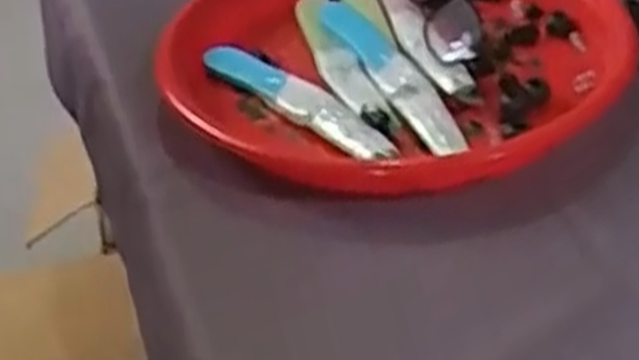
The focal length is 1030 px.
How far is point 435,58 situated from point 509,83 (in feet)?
0.16

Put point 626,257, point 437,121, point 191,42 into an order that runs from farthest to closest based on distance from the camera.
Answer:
1. point 191,42
2. point 437,121
3. point 626,257

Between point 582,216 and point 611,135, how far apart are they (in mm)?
66

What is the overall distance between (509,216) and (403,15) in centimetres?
19.9

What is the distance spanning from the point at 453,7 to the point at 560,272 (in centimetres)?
21.5

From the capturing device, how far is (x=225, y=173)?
0.50 m

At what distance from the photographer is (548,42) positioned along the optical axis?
1.961 ft

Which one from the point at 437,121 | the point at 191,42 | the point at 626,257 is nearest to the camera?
the point at 626,257

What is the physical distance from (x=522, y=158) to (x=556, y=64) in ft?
0.32

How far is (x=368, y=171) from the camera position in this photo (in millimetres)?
480

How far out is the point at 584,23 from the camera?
0.60 metres

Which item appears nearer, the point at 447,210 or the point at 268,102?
the point at 447,210

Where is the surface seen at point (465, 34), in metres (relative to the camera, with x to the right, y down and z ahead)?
(0.080, -0.080, 0.564)

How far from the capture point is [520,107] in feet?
1.74

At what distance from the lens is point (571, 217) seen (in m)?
0.46

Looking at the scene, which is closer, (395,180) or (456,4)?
(395,180)

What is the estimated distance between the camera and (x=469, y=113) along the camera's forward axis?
54.3 cm

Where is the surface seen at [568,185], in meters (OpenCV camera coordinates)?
(0.116, 0.002, 0.480)

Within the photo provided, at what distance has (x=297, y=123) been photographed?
54.8 cm

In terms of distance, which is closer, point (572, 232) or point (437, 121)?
point (572, 232)

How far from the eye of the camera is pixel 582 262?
440 mm

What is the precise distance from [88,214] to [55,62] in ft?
0.97

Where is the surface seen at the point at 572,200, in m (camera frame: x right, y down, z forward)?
(0.116, 0.009, 0.471)
